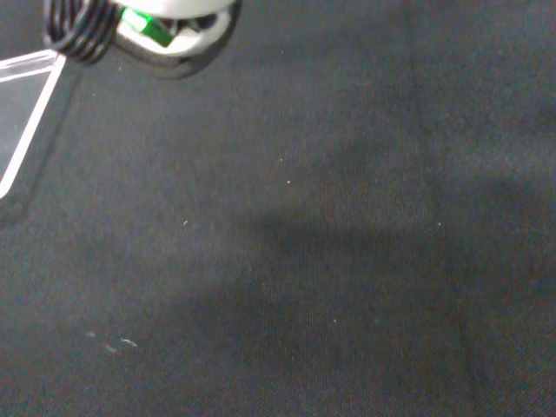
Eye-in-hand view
Find which of the spot at (500, 344) and the spot at (89, 109) lies farther from the camera.
The spot at (89, 109).
Less than 10 centimeters between the lens and the spot at (110, 222)? Answer yes or no.
No.
Estimate the camera's range to the spot at (115, 98).
25.0 centimeters.
What is the distance between the camera and the spot at (460, 20)?
21.4 centimeters.
